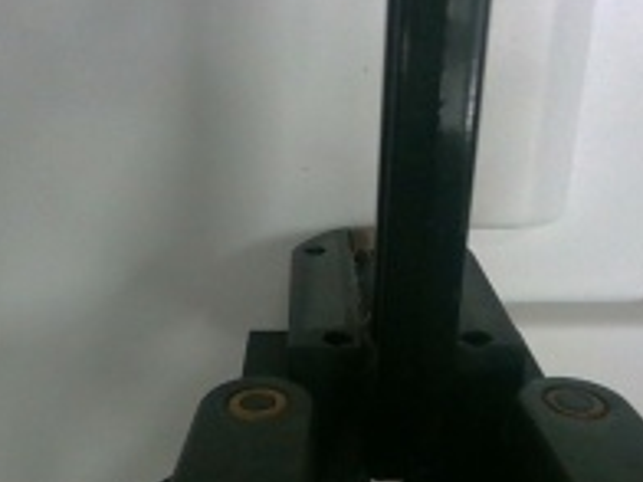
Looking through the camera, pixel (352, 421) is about 0.079 meters away.
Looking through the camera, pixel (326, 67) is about 0.124 meters away.
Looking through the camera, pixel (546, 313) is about 0.132 meters away.
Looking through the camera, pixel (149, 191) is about 0.129 meters away.
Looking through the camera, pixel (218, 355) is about 0.141 meters away.
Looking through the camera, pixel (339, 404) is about 0.079 meters away.
